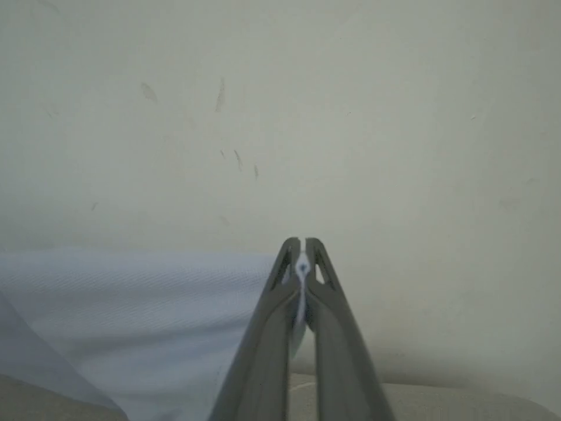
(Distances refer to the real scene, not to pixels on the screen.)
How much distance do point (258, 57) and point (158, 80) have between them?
0.084 metres

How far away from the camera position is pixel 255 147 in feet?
0.873

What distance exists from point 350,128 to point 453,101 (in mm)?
88

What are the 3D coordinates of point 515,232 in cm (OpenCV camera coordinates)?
(26.1, 2.5, 29.8)

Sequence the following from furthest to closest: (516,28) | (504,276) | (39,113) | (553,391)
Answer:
(553,391) > (504,276) > (39,113) > (516,28)

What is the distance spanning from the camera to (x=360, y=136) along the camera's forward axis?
25.3cm

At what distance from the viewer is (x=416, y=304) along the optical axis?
1.223 feet

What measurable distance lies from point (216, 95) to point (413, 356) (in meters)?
0.465

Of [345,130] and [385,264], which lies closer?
[345,130]

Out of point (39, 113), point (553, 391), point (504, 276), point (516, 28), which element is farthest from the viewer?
point (553, 391)

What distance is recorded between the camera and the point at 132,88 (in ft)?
0.806

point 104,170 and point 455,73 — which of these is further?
point 104,170

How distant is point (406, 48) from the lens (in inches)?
8.42

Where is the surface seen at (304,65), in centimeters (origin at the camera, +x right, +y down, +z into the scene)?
(1.8, -11.4, 22.6)

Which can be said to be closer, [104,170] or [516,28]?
[516,28]

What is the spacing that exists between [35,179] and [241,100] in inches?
9.06

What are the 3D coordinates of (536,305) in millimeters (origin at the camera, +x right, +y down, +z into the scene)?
(351, 131, 361)

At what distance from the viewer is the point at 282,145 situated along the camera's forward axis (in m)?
0.263

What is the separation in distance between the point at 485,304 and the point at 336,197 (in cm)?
27.3

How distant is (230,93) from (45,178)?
0.696ft

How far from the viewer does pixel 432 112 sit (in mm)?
236

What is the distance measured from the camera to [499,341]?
40.9 cm

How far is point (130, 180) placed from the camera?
0.295 meters
